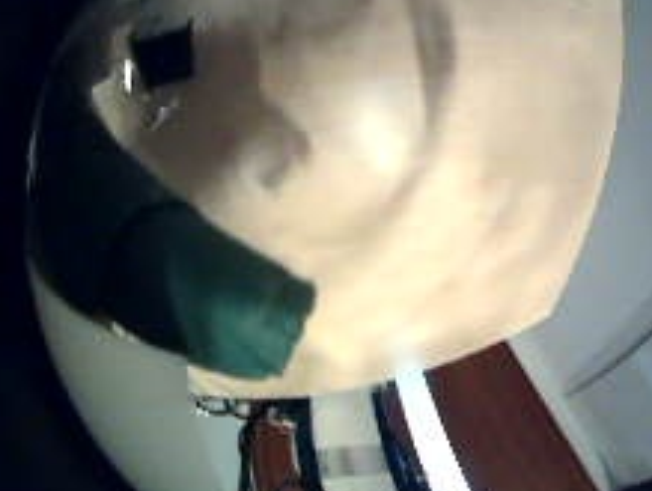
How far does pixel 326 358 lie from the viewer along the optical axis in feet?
0.740

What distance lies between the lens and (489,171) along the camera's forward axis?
0.099 m

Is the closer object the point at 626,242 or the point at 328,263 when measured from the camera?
the point at 328,263

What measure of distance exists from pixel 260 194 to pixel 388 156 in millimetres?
70

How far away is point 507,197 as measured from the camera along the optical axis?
10.8 cm

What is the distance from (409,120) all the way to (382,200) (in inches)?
1.78

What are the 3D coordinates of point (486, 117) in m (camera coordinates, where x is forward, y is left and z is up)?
(0.081, -0.078, 0.066)

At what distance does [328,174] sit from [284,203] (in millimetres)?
30

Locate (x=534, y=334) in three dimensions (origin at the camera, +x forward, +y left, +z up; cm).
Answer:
(80.9, -102.4, -55.2)

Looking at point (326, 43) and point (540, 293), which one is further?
point (540, 293)

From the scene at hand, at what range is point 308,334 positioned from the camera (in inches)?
7.83

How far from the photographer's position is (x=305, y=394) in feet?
0.970

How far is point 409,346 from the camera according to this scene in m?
0.214

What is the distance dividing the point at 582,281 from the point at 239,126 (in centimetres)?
105.0

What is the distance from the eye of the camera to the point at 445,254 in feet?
0.455

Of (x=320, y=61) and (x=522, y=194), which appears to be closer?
(x=320, y=61)

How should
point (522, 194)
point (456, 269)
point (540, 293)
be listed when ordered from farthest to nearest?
point (540, 293) → point (456, 269) → point (522, 194)

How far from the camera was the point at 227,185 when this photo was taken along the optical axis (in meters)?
0.122

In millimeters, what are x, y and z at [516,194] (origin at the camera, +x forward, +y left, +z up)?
(105, -120, 30)

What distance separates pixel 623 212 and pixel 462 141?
0.749 m

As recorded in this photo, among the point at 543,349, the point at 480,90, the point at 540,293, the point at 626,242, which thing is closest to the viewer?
the point at 480,90

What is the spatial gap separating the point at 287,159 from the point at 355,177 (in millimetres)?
39

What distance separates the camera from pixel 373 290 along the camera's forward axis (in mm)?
161
